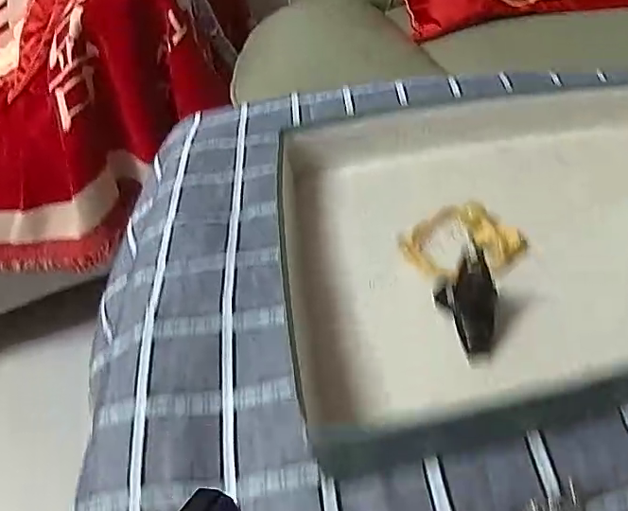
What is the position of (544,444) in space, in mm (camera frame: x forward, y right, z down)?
(192, 82, 69)

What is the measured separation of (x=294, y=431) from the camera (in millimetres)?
223

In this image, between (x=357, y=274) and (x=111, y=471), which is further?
(x=357, y=274)

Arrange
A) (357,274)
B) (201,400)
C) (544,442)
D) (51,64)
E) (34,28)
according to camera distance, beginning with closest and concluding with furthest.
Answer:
(544,442)
(201,400)
(357,274)
(51,64)
(34,28)

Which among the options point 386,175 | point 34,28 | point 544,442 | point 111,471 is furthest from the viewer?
point 34,28

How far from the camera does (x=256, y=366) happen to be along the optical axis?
0.253 meters

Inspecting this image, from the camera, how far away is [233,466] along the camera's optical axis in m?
0.216

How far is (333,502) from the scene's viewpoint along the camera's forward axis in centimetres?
19.5

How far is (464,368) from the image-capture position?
223 mm

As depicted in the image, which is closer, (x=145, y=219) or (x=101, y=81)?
(x=145, y=219)

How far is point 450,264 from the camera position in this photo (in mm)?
268

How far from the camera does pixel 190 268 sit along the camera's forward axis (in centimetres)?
30.5

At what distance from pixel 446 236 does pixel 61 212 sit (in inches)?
28.85

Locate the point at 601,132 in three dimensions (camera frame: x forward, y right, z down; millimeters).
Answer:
(339, 181, -84)

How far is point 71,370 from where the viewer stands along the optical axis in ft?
3.508

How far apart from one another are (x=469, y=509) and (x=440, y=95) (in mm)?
310

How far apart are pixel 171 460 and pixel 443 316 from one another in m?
0.130

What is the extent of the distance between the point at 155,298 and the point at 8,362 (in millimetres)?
1039

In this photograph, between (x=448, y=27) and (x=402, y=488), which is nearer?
(x=402, y=488)

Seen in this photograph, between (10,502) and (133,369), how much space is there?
2.886ft

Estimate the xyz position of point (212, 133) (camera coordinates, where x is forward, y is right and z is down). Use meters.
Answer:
(0.418, -0.077, -0.088)

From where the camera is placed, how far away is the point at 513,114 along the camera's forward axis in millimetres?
338

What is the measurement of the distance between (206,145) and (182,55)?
0.428 metres
